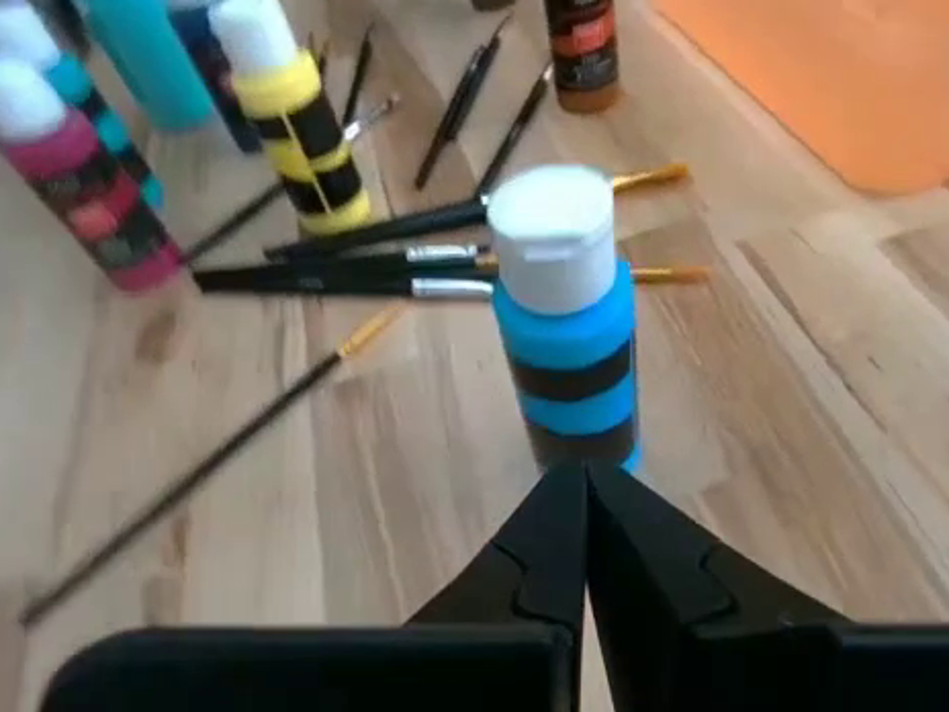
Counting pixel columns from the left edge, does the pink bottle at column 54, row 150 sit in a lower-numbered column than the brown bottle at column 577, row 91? yes
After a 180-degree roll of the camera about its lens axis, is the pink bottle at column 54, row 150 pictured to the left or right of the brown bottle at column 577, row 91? right
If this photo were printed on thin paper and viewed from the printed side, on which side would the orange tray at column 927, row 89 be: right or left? right
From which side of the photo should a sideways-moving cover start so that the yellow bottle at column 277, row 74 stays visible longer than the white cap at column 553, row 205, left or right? right
